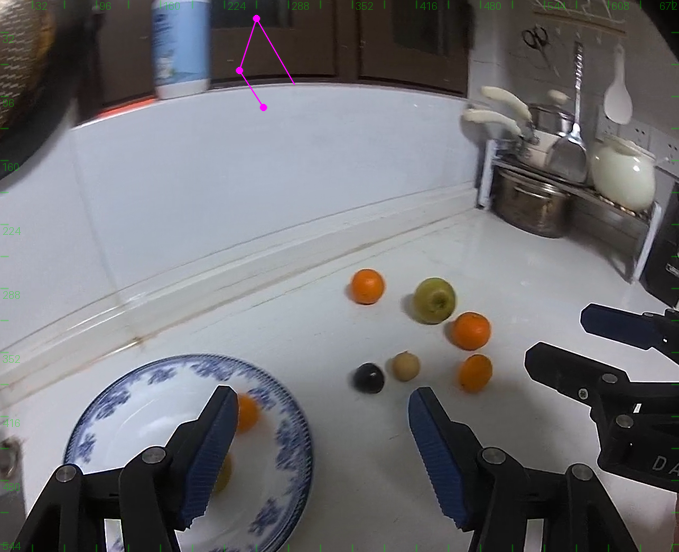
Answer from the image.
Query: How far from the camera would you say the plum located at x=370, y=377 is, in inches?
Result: The depth of the plum located at x=370, y=377 is 10.3 inches.
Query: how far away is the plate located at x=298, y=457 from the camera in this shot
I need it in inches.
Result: The distance from the camera to the plate located at x=298, y=457 comes out to 8.0 inches.
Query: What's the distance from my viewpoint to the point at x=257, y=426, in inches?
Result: The photo places the point at x=257, y=426 at a depth of 9.1 inches.
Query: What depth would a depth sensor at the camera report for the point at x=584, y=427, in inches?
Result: Relative to the camera, the point at x=584, y=427 sits at a depth of 8.6 inches.
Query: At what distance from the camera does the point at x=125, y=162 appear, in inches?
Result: Measured from the camera, the point at x=125, y=162 is 9.9 inches away.
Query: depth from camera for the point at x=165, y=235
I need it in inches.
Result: The point at x=165, y=235 has a depth from the camera of 12.3 inches.
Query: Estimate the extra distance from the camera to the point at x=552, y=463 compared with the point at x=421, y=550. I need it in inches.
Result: The distance from the camera to the point at x=552, y=463 minus the distance to the point at x=421, y=550 comes out to 1.7 inches.
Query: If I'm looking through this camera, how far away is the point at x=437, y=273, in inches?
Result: The camera is separated from the point at x=437, y=273 by 17.8 inches.
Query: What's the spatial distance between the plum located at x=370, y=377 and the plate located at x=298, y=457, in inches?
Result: The estimated distance from the plate located at x=298, y=457 to the plum located at x=370, y=377 is 3.6 inches.
